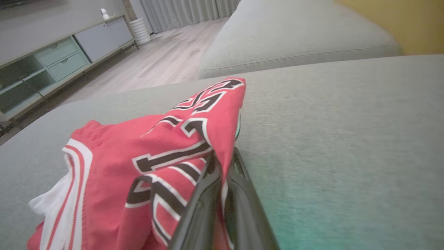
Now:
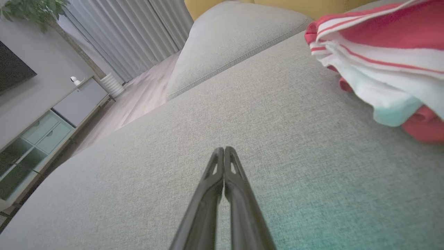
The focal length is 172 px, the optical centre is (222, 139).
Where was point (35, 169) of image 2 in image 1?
[40, 92]
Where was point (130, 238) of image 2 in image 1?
out of view
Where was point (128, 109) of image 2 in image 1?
[149, 63]
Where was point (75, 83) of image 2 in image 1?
[104, 17]
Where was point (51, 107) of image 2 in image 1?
[73, 34]
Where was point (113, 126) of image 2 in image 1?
[129, 76]
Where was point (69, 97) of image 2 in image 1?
[93, 29]
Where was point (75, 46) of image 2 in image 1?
out of view
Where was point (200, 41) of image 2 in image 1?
[254, 19]
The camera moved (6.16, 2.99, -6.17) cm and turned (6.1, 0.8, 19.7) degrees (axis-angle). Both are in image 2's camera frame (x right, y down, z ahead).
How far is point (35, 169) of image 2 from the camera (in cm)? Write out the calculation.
Same point in image 1: (40, 92)
Lens distortion: too large to triangulate
Depth by eye ~ 153.7 cm
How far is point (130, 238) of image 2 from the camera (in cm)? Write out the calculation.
Same point in image 1: out of view, so can't triangulate
Depth by eye ~ 17.0 cm
